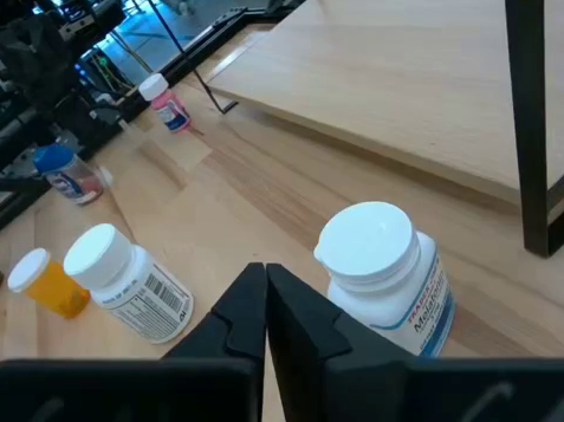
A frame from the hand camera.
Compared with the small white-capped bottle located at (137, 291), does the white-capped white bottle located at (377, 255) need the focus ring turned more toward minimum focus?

yes

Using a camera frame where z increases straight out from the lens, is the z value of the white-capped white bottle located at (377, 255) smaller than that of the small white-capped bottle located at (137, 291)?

yes

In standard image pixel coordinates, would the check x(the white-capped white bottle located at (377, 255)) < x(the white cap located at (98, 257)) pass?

no

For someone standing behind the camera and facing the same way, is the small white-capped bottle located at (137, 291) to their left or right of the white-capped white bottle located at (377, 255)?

left

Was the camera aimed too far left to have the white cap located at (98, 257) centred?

no

